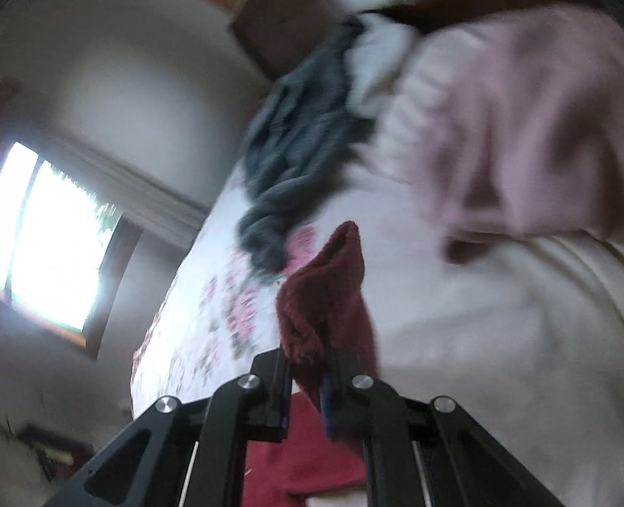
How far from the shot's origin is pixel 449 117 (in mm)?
273

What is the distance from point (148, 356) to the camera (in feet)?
3.814

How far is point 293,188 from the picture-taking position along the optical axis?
54.1 cm

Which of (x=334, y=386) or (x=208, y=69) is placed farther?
(x=208, y=69)

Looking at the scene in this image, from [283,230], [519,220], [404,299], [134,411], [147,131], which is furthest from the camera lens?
[147,131]

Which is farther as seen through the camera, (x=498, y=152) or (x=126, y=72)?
(x=126, y=72)

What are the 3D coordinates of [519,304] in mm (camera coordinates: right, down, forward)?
(206, 47, 203)

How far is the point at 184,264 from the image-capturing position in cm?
127.9

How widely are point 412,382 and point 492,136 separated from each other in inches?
10.97

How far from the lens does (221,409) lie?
6.5 cm

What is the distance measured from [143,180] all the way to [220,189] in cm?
54.1

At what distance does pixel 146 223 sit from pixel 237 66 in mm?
1264

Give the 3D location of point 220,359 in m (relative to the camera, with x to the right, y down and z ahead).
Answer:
(-0.234, 0.272, 0.622)

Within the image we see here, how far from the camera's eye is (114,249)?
157.9 centimetres

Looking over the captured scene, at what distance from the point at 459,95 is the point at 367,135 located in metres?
0.242

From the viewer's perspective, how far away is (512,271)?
0.731 ft

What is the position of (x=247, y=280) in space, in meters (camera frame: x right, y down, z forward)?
(-0.163, 0.068, 0.661)

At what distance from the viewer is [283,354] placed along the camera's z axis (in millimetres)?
97

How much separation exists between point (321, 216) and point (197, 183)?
1402mm

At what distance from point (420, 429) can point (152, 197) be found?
70.78 inches

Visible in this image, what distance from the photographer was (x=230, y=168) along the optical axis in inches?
66.95

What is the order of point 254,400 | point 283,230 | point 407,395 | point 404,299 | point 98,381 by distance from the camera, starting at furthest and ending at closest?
point 98,381, point 283,230, point 404,299, point 407,395, point 254,400

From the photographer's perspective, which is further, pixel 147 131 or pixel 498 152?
pixel 147 131
